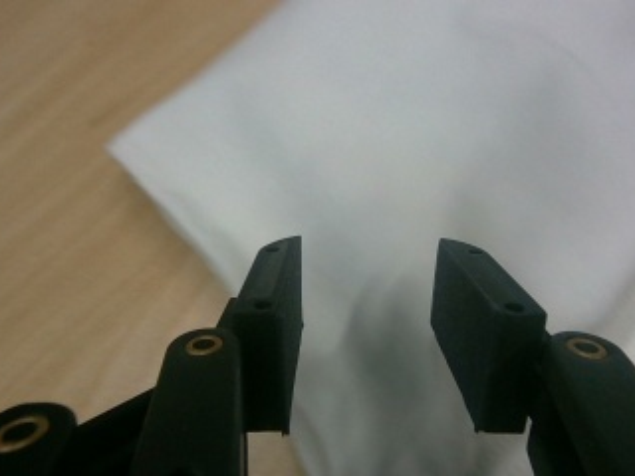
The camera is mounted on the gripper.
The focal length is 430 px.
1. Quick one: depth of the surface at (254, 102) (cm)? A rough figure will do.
17 centimeters
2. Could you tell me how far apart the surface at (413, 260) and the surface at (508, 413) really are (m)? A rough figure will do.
0.06 meters
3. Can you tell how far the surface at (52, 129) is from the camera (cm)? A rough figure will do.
20 centimeters
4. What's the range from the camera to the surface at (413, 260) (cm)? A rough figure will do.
13 centimeters
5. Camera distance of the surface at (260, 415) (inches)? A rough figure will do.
3 inches
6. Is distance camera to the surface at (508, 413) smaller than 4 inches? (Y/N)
Y
